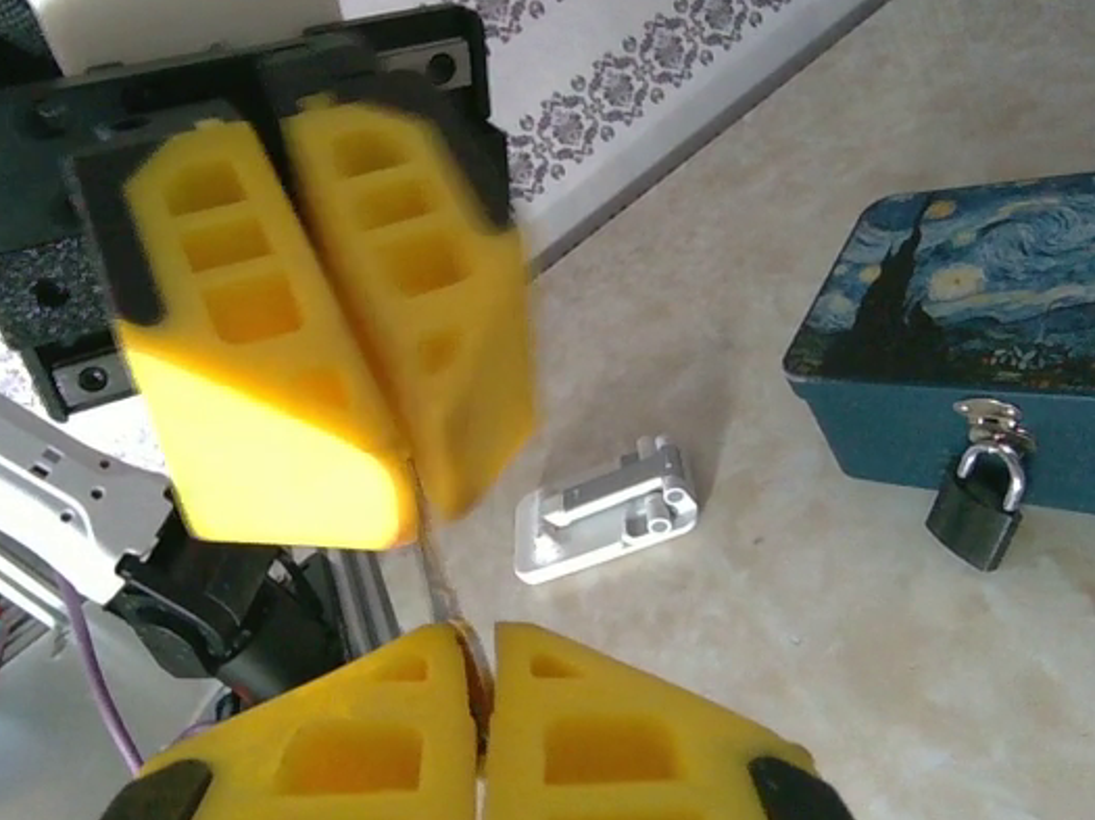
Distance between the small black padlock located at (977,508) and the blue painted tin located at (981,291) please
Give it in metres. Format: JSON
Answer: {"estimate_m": 0.089}
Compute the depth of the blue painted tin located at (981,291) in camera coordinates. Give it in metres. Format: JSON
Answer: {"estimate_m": 0.338}
